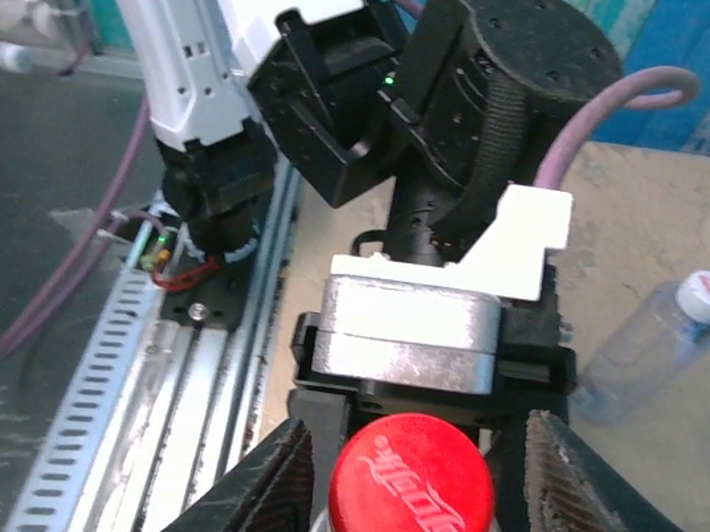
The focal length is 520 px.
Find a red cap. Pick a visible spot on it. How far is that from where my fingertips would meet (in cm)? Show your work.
Where the fingertips would meet: at (420, 442), depth ≈ 9.6 cm
Red cap: at (412, 494), depth ≈ 7.9 cm
Forward = object depth - fingertip depth = 7.9 - 9.6 = -1.7 cm
Right of the fingertips ≈ -0.1 cm
Down from the fingertips ≈ 0.2 cm
Distance = √(forward² + right² + down²) = √((-1.7)² + (-0.1)² + 0.2²) = 1.7 cm
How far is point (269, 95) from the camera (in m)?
0.24
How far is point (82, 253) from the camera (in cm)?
48.8
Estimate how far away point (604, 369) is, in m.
0.41
